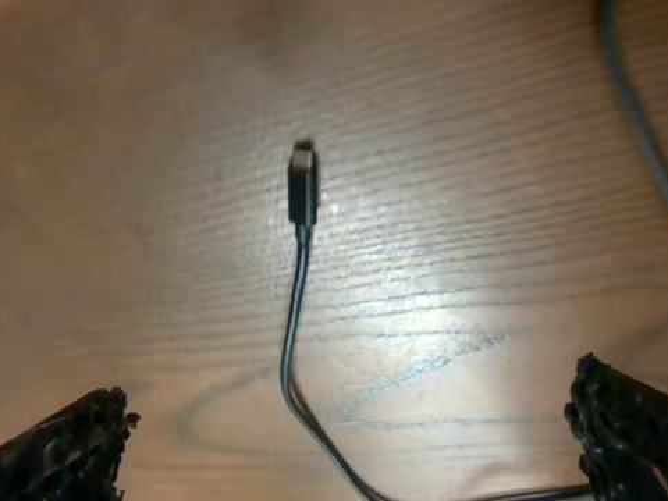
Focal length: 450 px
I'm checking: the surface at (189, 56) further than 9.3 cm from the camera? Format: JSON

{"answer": true}

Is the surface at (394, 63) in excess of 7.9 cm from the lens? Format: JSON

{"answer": true}

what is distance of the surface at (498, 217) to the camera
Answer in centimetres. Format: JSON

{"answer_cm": 18.3}

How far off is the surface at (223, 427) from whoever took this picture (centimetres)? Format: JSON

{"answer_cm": 26.3}

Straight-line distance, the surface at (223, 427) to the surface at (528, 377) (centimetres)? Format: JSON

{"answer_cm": 17.1}

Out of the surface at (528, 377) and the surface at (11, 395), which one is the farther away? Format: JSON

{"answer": "surface at (11, 395)"}

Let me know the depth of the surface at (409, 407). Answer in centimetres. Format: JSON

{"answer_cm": 24.2}

